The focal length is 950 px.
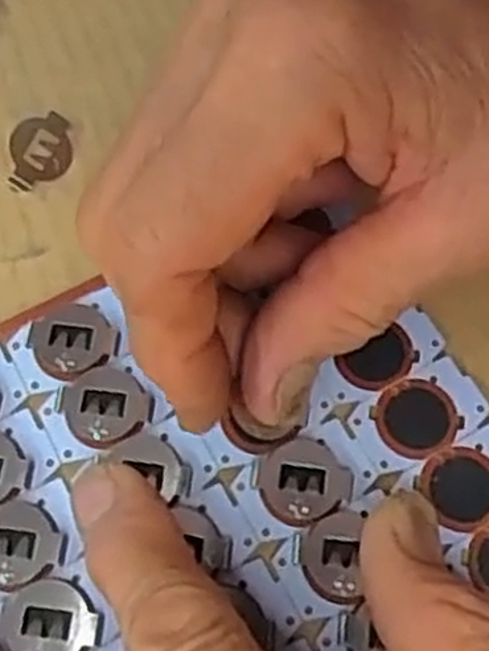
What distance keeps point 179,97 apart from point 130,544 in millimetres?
85

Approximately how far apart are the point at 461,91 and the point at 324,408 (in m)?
0.082

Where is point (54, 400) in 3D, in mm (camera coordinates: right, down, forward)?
(-43, 17, 217)

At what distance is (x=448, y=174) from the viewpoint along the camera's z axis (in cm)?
17.6

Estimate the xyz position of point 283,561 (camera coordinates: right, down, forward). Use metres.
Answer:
(0.008, 0.050, 0.204)

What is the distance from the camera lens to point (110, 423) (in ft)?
0.694

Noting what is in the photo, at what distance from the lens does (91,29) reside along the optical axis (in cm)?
25.8

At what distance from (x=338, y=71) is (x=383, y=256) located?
0.151 feet

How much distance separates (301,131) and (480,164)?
3.9 centimetres

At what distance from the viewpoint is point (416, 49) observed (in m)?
0.158

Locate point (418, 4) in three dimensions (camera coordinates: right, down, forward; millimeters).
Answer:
(30, -56, 160)

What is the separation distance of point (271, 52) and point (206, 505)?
0.332ft

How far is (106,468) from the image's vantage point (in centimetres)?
20.1

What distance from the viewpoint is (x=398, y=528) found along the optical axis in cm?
19.1

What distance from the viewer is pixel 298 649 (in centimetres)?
19.8

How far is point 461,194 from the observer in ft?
0.582

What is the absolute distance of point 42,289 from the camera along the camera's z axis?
229 millimetres

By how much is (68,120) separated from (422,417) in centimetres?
11.8
